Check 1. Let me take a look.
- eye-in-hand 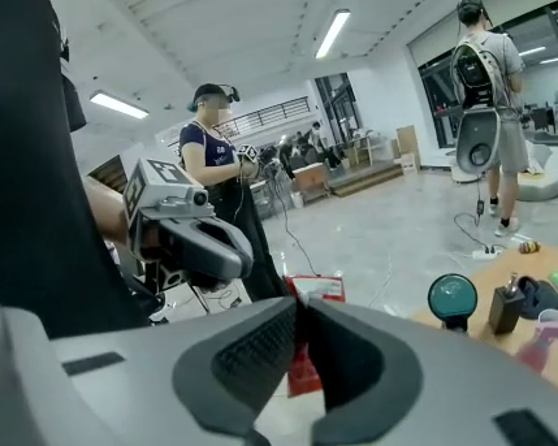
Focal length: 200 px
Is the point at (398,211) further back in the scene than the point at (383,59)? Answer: No.
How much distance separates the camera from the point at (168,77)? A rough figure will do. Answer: Approx. 219 cm.
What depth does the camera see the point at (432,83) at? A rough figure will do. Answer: Approx. 235 cm.
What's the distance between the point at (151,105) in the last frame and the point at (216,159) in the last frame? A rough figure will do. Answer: Approx. 298 cm.
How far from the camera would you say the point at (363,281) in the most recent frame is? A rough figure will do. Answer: Approx. 142 cm.
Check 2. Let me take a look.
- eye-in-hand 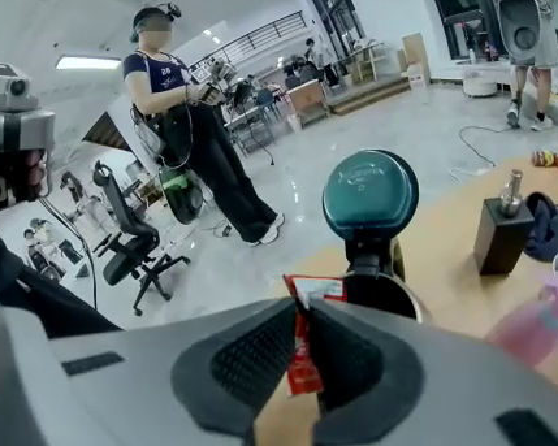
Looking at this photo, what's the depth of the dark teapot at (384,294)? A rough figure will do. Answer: Approx. 15 cm.
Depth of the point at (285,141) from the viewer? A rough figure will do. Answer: Approx. 312 cm.
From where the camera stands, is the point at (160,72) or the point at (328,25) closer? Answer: The point at (160,72).
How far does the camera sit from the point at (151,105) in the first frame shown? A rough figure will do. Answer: Approx. 274 cm.
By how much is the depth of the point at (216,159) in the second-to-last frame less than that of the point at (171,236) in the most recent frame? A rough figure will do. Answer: 140 cm.
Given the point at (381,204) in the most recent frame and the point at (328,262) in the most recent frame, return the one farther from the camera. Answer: The point at (328,262) in the most recent frame.
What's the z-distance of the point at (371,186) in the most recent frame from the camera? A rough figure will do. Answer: Approx. 14 cm.
